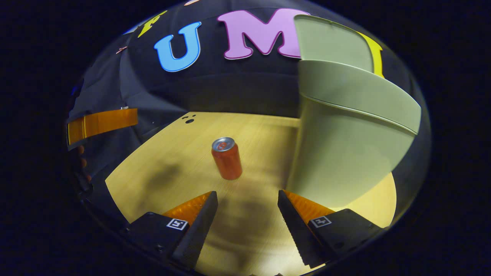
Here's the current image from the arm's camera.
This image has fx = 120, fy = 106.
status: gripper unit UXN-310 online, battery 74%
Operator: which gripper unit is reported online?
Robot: The gripper unit online is UXN-310.
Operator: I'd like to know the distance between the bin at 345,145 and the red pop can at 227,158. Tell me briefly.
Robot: 22.1cm or so.
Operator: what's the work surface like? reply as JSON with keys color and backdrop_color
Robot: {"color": "light tan", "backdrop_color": "black"}
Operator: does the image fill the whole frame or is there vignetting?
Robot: There's heavy fisheye vignetting, with black around the edges and corners.
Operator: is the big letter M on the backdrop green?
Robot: No, the M is pink-purple.
